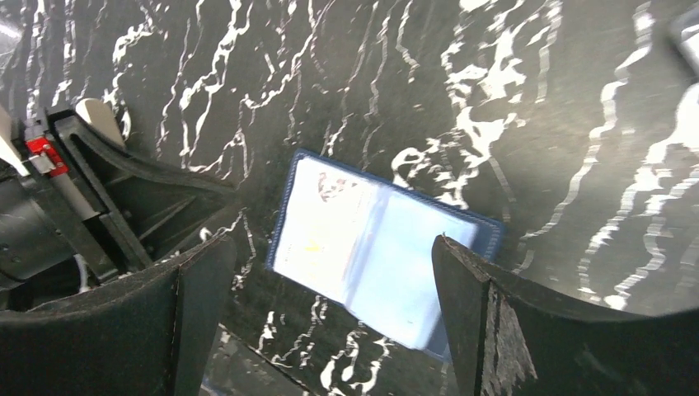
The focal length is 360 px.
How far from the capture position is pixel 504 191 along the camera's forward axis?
0.222m

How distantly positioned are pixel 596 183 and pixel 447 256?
133mm

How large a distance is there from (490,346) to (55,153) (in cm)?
21.0

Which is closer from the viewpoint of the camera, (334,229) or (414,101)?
(414,101)

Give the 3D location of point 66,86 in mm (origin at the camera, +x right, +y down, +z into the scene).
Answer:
(-323, -131, 402)

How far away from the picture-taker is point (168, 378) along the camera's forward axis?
3.62 inches

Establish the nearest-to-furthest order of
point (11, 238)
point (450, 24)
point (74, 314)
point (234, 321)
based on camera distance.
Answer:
point (74, 314) < point (11, 238) < point (450, 24) < point (234, 321)

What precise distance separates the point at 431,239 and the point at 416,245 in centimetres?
1.1

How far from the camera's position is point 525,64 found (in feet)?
0.693

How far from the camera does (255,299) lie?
0.314m

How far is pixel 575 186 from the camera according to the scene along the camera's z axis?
20.6 centimetres

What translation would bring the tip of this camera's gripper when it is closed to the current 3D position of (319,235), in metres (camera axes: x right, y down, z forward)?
(-0.015, 0.008, 0.118)

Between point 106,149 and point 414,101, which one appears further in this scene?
point 414,101

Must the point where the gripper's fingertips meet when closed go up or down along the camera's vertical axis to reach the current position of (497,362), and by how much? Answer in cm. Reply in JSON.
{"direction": "down", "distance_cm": 2.1}

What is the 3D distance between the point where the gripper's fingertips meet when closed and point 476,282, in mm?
67

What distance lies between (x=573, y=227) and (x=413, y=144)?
0.357 ft

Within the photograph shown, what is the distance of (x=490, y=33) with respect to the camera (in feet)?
0.715

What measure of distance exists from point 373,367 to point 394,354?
0.071ft

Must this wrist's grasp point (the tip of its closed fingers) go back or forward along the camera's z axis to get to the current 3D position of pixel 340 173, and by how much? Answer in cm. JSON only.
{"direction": "forward", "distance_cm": 10.7}

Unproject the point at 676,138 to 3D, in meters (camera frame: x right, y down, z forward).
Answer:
(0.171, -0.033, 0.185)

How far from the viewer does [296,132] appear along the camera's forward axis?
28.1 cm

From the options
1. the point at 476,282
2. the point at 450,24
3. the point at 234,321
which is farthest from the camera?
the point at 234,321

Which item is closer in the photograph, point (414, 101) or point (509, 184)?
point (509, 184)

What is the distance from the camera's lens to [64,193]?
184mm

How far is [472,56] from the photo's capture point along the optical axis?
0.223 metres

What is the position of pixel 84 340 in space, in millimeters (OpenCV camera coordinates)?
(-47, 25, 63)

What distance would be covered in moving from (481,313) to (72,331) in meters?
0.090
